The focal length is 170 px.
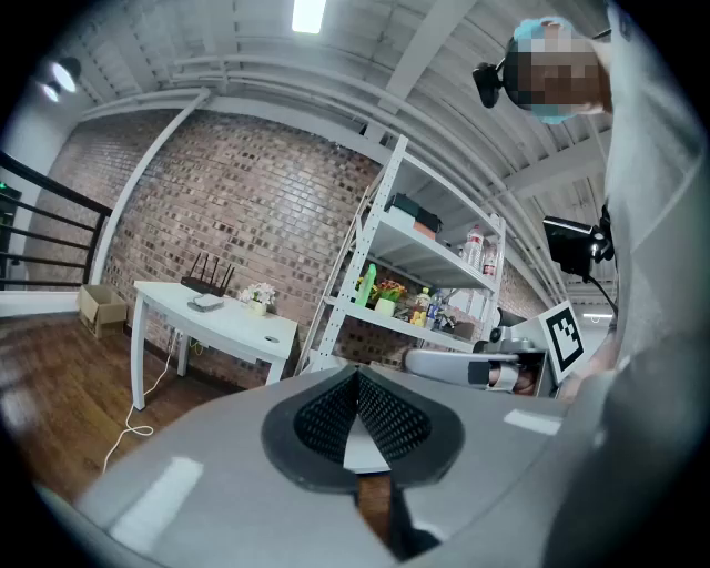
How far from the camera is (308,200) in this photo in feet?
4.088

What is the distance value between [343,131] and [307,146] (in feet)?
1.410

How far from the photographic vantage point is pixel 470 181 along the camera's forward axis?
1.452 meters

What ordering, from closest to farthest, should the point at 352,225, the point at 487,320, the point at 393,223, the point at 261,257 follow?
the point at 393,223 → the point at 487,320 → the point at 261,257 → the point at 352,225

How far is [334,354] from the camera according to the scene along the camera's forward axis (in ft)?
4.080

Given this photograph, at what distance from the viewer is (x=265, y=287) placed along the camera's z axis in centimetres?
93.6

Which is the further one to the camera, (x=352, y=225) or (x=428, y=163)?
(x=428, y=163)

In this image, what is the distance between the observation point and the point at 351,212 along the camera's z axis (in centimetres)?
133.6

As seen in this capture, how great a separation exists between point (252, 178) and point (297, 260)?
812 mm

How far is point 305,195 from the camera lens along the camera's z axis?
4.067 feet

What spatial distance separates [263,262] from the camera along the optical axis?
1.134m

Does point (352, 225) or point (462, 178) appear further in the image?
point (462, 178)

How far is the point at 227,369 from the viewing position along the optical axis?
1016 mm

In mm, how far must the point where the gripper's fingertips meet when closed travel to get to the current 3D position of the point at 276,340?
714

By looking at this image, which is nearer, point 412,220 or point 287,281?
point 412,220

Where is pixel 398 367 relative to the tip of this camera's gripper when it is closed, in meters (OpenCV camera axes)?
(0.390, 0.731, 1.276)

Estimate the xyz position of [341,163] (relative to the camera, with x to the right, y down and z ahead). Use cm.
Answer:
(-12.3, -106.9, 133.5)

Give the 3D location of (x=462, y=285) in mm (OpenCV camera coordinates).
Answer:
(804, 34, 1129)

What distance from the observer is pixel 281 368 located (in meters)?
0.602

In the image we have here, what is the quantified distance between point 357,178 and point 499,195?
5.059 ft

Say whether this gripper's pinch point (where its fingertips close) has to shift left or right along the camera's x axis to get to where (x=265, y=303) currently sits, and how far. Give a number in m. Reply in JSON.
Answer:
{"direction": "left", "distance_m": 0.528}

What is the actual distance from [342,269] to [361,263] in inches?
24.71

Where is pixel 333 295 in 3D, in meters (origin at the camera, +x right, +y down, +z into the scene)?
(-0.159, 0.108, 1.231)

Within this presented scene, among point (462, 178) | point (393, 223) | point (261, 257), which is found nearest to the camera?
point (393, 223)

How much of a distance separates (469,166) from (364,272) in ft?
5.173

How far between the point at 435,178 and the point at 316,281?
3.403ft

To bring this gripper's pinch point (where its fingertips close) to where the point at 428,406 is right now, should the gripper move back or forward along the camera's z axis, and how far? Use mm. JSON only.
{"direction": "back", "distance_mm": 51}
